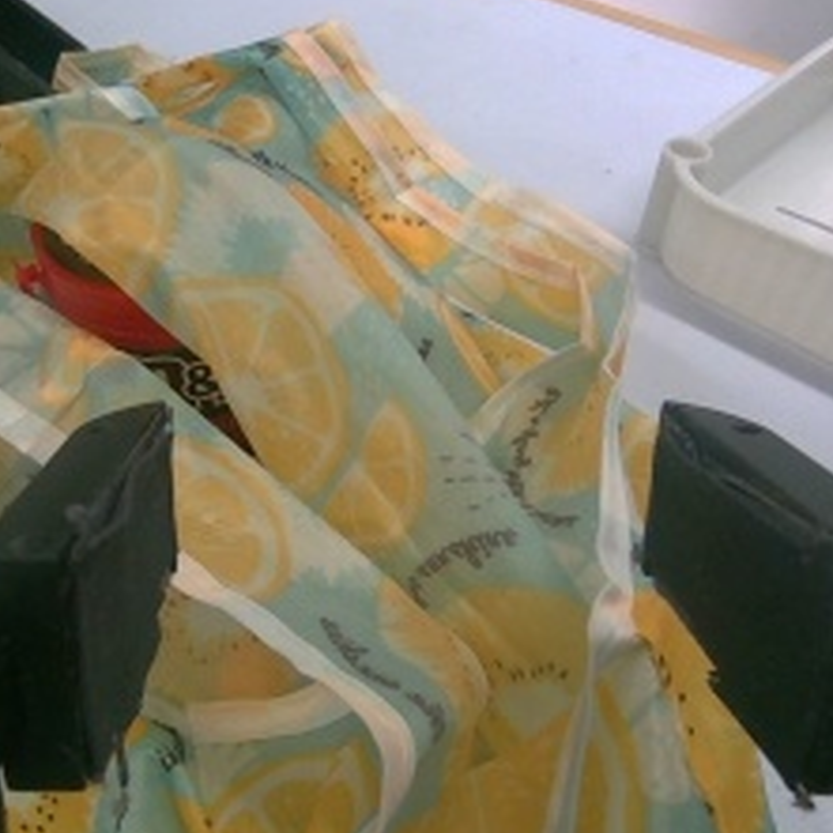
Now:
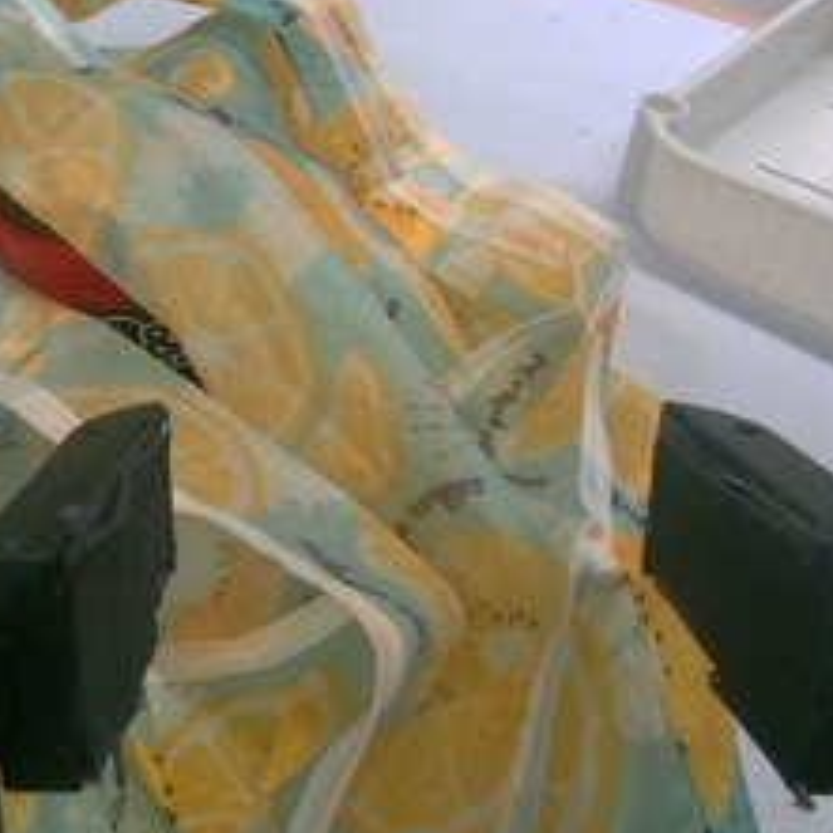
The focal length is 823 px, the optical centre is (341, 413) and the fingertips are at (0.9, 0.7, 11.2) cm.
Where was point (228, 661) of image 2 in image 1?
[272, 723]
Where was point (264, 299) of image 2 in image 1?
[302, 347]
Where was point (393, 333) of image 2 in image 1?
[428, 379]
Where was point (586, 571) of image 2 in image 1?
[606, 637]
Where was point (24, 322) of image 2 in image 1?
[66, 363]
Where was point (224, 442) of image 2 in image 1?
[251, 504]
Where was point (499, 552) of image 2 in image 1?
[526, 605]
